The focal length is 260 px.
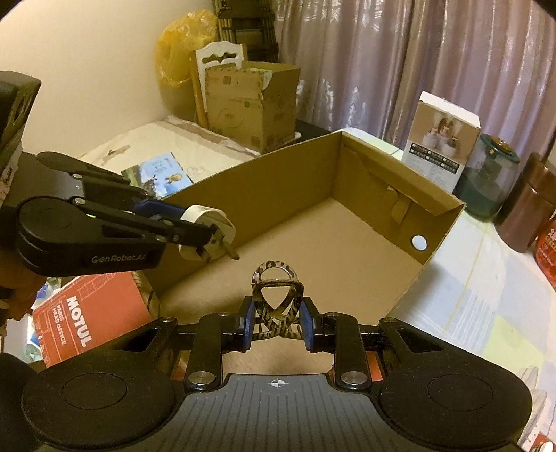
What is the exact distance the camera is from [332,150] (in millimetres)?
371

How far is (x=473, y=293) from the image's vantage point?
12.41 inches

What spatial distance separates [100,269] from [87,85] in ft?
4.868

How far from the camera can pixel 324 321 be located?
9.8cm

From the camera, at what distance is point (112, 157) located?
3.652 feet

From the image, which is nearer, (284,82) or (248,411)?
(248,411)

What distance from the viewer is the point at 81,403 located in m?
0.037

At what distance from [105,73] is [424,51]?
5.394 feet

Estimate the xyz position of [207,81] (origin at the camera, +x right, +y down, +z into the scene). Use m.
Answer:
(-0.348, -0.794, 1.094)

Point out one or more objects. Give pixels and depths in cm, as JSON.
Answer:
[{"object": "red Motul carton", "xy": [87, 327], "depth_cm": 25.6}]

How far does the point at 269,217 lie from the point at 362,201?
0.489 ft

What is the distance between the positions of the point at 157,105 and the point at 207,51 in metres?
0.483

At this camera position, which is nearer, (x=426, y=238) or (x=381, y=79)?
(x=426, y=238)

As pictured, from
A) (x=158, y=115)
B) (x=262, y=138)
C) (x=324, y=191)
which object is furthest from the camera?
(x=158, y=115)

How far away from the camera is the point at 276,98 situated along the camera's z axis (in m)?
1.020

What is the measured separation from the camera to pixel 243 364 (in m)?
0.255

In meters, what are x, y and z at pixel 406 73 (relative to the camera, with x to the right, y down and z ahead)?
(0.656, -0.849, 1.006)

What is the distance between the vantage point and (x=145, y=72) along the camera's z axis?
1.130m
